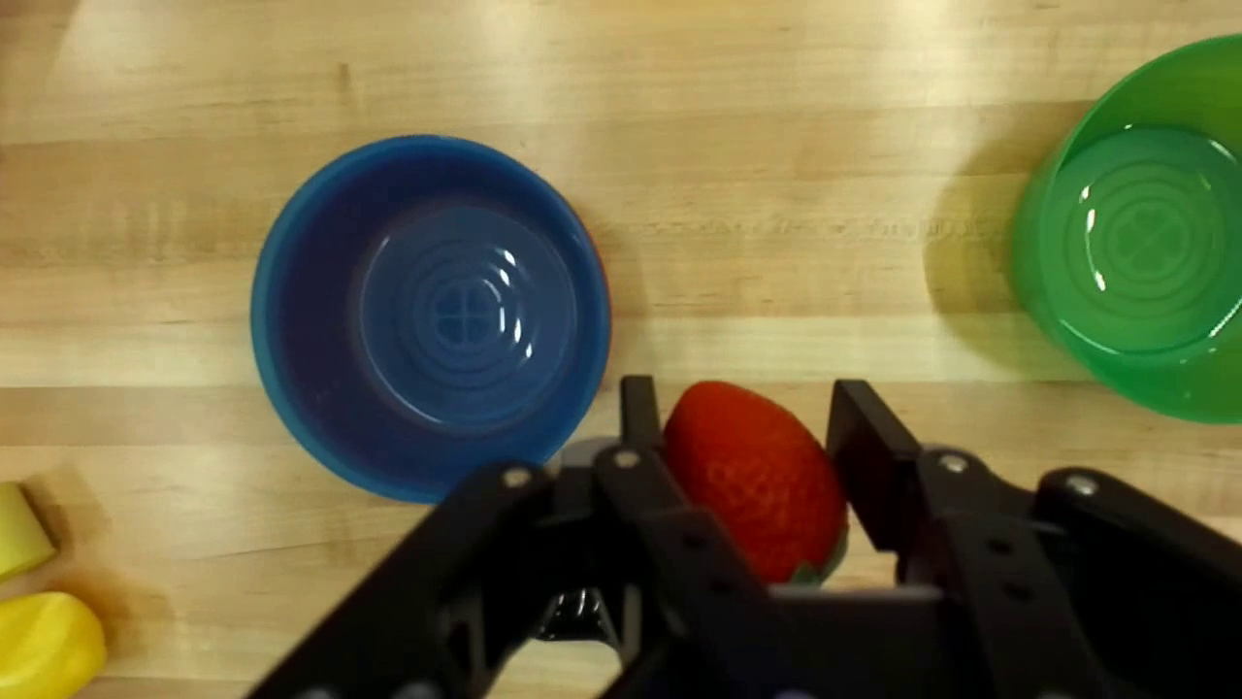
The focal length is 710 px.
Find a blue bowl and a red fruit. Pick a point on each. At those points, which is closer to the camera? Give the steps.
Blue bowl: pixel (433, 326), depth ≈ 27.5 cm
Red fruit: pixel (748, 459), depth ≈ 15.1 cm
Comparison: 15.1 < 27.5
Closer: red fruit
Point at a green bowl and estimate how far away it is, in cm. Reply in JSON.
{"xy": [1127, 226], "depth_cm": 26.4}
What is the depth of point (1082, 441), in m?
0.276
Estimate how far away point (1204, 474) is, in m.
0.274
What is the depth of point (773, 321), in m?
0.281
